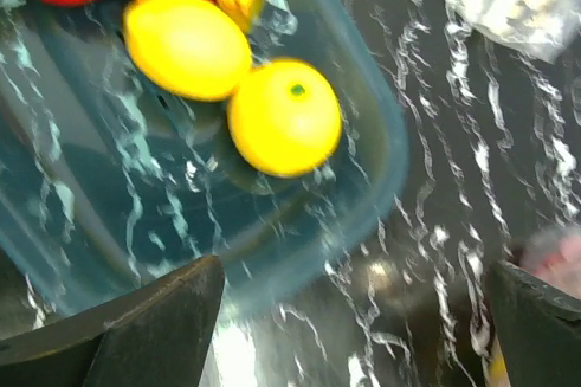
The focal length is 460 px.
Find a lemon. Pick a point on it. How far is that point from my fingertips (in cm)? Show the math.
Where the fingertips would meet: pixel (354, 273), depth: about 14.9 cm
Lemon: pixel (283, 111), depth: about 30.6 cm
Ahead = object depth - fingertip depth = 30.6 - 14.9 = 15.7 cm
Right of the fingertips: about -4.9 cm
Down from the fingertips: about -8.7 cm
Total distance = sqrt(ahead^2 + right^2 + down^2) = sqrt(15.7^2 + (-4.9)^2 + (-8.7)^2) = 18.6 cm
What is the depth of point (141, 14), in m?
0.277
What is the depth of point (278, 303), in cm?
36.0
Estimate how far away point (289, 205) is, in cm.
37.6
